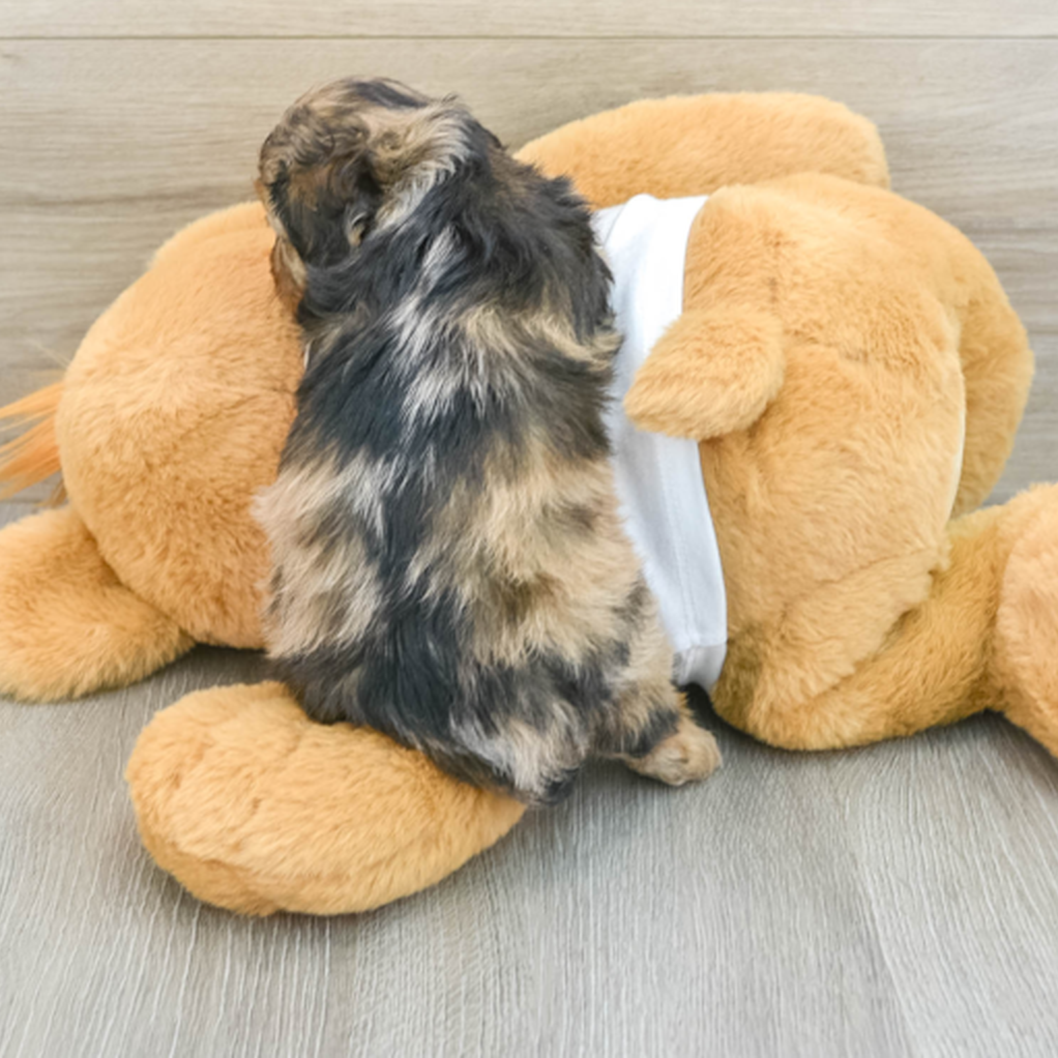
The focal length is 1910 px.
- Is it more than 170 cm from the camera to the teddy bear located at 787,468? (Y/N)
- N
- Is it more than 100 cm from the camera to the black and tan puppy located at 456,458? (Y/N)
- N
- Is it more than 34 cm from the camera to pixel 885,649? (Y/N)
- Y
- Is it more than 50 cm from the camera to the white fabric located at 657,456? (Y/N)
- Y
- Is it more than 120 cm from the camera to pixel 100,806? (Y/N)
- N
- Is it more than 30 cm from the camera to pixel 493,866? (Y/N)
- Y
